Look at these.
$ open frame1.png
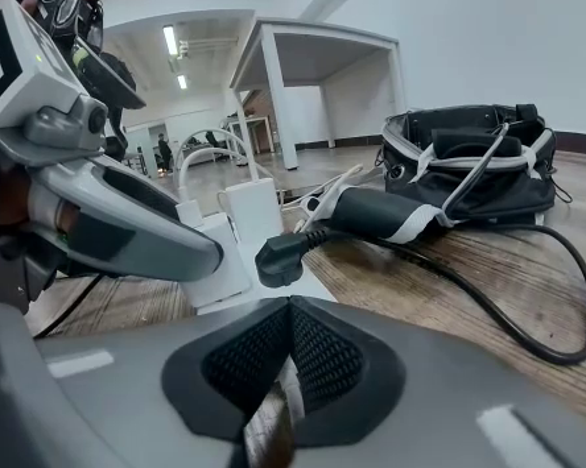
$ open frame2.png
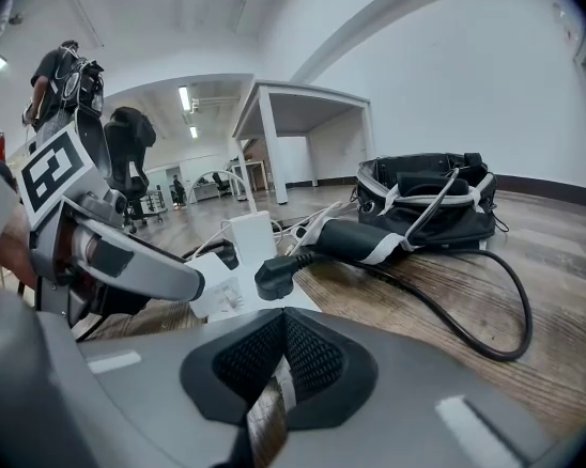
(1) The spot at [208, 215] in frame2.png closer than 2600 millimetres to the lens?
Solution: yes
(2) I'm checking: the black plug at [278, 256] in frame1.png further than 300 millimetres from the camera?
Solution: no
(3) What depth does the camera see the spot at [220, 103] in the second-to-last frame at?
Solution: Roughly 5075 millimetres from the viewpoint.
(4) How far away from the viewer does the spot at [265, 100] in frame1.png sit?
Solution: I'd estimate 3260 millimetres.
